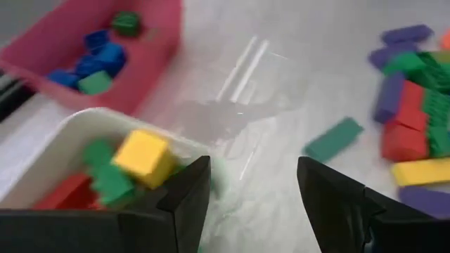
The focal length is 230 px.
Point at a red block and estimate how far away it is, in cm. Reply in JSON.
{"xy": [403, 141], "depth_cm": 24.6}
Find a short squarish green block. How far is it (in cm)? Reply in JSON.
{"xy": [94, 84], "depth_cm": 25.6}
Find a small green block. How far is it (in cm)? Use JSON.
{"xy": [406, 63], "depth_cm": 30.5}
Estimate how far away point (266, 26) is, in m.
0.370
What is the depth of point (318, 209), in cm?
8.2
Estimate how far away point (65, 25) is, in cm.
27.7
